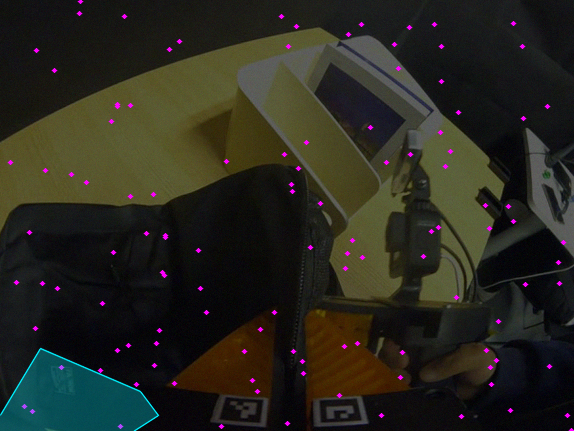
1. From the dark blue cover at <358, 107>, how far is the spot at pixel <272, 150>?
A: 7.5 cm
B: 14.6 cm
B: 14.6 cm
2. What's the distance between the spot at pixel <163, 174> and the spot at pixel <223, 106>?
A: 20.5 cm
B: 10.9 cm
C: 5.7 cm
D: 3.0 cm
A: 20.5 cm
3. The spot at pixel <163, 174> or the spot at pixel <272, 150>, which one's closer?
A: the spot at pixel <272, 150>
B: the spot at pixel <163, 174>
A: the spot at pixel <272, 150>
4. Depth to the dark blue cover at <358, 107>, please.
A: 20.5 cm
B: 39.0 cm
B: 39.0 cm
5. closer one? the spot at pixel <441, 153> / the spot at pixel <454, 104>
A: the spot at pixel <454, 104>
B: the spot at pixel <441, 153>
B: the spot at pixel <441, 153>
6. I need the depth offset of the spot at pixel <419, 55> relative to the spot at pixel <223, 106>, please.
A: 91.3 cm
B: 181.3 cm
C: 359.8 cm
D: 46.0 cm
D: 46.0 cm
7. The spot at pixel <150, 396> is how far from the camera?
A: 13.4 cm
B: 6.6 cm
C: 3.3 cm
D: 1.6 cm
B: 6.6 cm
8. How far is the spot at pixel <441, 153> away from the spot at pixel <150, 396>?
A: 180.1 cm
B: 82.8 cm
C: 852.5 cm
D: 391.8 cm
B: 82.8 cm
